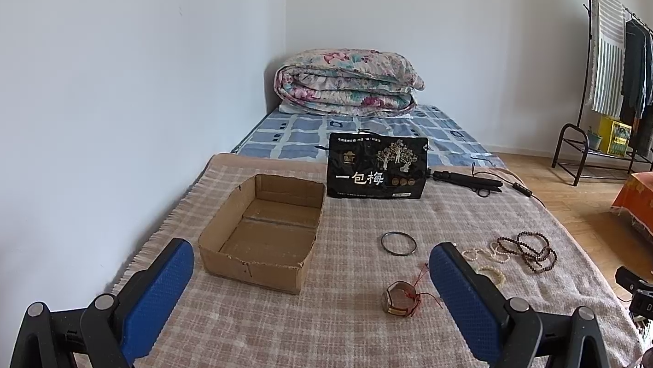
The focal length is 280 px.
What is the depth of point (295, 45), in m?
1.738
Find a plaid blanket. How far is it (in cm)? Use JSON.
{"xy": [242, 362], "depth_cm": 28.3}
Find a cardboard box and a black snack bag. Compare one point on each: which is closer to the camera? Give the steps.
Cardboard box: pixel (260, 237), depth ≈ 51.0 cm
Black snack bag: pixel (367, 164), depth ≈ 63.9 cm
Depths: 51.0 < 63.9
Closer: cardboard box
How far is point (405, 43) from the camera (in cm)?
165.7
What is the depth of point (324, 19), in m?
1.651
